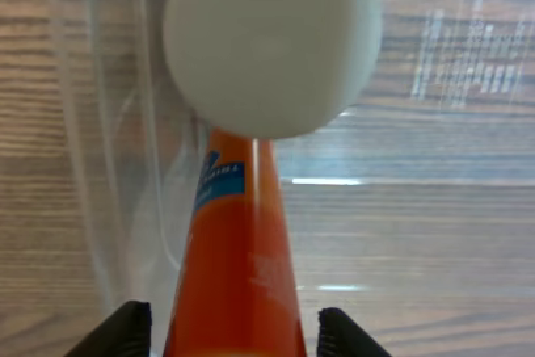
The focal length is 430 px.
Prompt: Looking at this frame, how far are the fingertips from the container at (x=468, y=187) in cm? No need to be exact. Don't use digits.
Response: fifteen centimetres

